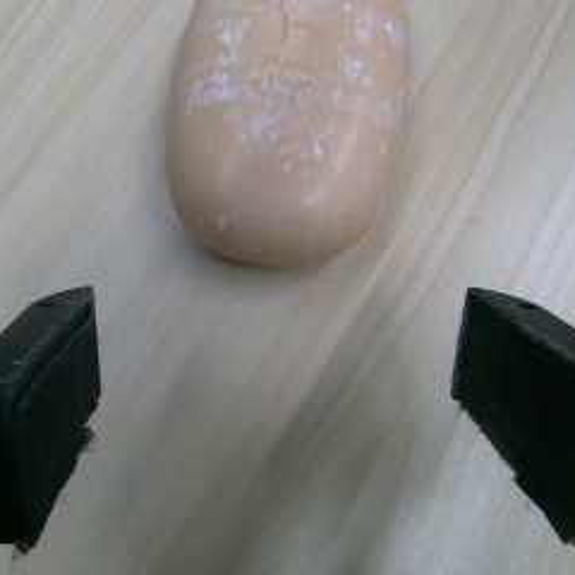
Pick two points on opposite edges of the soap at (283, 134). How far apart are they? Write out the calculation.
Real span ≈ 5.4 cm
Edges: (168, 134), (398, 134)
Span in pixels = 398 - 168 = 230 px
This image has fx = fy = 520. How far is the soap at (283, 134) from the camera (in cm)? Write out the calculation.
Depth = focal length · real span / span in pixels = 520 · 5.4 / 230 = 12.2 cm
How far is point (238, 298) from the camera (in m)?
0.14
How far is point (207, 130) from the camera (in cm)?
12.0
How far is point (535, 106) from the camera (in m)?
0.14
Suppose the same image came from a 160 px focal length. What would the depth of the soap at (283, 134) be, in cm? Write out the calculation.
Depth = focal length · real span / span in pixels = 160 · 5.4 / 230 = 3.8 cm
